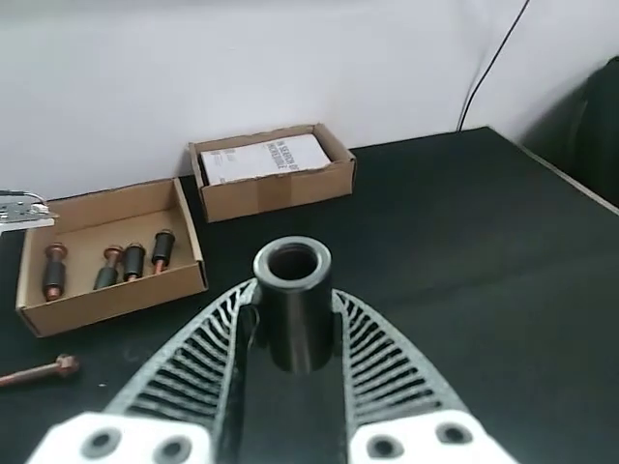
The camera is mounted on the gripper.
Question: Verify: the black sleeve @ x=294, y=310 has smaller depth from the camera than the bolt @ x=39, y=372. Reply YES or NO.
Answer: YES

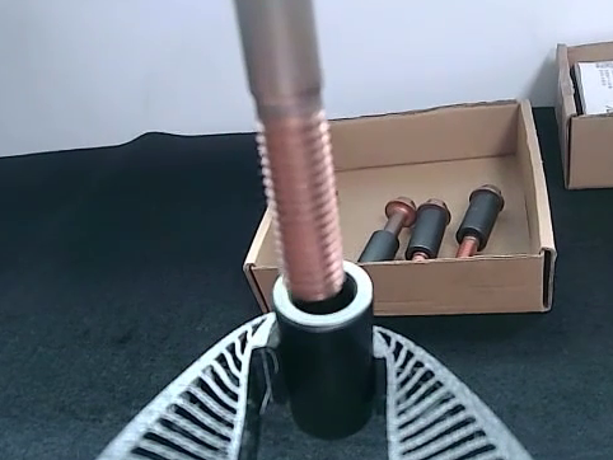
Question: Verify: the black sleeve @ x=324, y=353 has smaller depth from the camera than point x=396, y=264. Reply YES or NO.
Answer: YES

